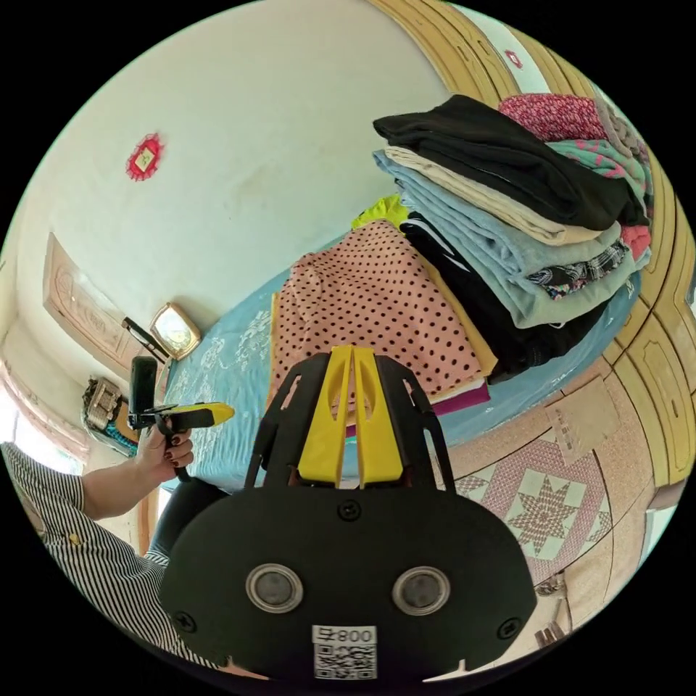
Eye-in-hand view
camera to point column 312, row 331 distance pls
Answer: 301 millimetres.
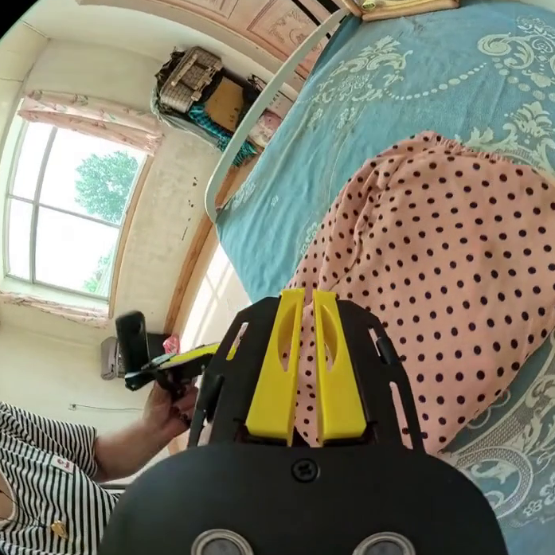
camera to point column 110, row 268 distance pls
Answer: 2559 millimetres.
